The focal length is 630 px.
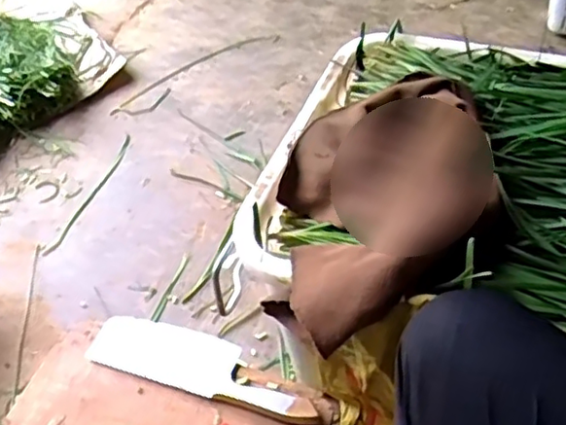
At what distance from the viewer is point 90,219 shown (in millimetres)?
1287

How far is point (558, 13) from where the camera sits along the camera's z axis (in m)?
1.479

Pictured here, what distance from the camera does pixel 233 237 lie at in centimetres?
71.7

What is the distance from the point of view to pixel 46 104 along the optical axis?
1.476m

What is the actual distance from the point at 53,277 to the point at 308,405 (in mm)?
688

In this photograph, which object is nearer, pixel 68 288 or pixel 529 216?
pixel 529 216

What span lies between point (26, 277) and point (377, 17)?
3.507ft

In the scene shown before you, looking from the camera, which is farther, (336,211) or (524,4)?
(524,4)

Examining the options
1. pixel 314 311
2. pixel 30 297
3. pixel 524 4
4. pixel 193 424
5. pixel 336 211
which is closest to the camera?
pixel 314 311

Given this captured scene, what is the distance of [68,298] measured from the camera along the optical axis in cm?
114.1

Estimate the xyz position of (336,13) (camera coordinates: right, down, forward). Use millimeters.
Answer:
(141, -531, 1685)

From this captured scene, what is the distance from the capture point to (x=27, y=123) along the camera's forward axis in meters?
1.470

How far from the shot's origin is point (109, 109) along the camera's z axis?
4.967 ft

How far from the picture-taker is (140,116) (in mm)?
1470

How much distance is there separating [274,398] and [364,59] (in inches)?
20.12

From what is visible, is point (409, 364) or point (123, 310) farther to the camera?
point (123, 310)

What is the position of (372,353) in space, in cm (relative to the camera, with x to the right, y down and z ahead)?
(9.6, 15.0, 67.3)

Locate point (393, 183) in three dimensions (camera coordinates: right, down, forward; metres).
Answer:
(0.129, -0.034, 0.742)

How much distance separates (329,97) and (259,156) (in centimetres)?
46.5

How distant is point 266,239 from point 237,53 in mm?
941

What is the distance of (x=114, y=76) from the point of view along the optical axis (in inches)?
61.87

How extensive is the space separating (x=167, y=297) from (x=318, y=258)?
1.742 ft

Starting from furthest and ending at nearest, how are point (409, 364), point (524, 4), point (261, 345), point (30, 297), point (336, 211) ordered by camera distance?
1. point (524, 4)
2. point (30, 297)
3. point (261, 345)
4. point (336, 211)
5. point (409, 364)
